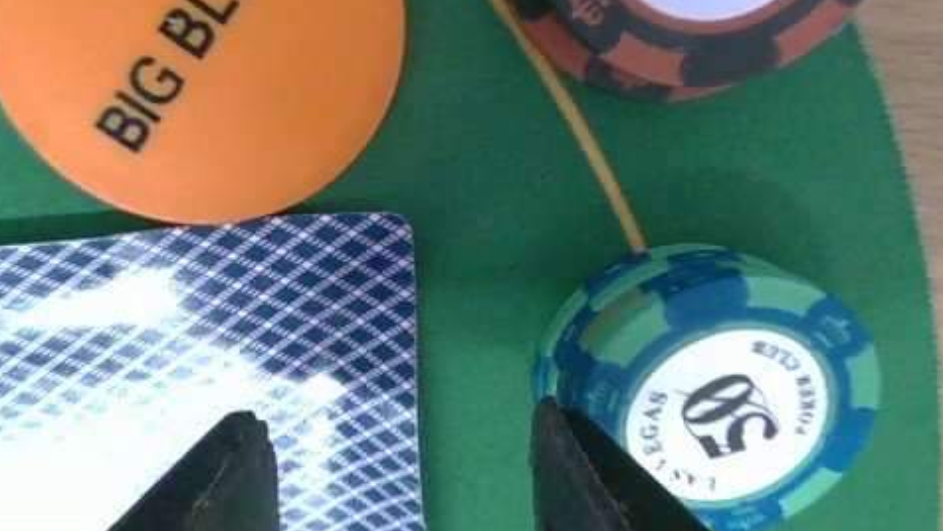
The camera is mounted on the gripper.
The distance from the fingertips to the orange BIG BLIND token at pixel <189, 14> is 58 millimeters.
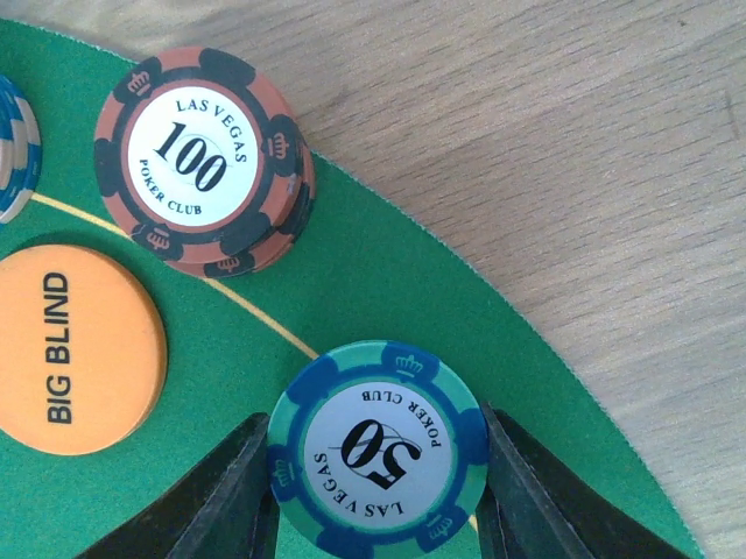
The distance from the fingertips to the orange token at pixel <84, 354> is 68 millimeters.
